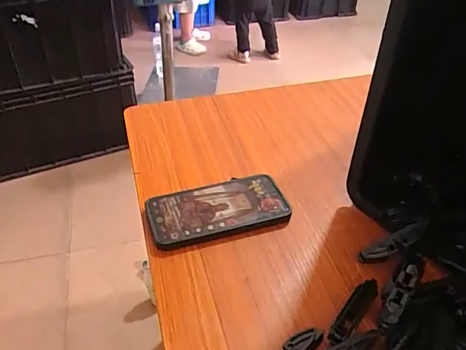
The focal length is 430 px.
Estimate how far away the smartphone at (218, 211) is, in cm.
50.2
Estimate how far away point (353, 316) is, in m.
0.390
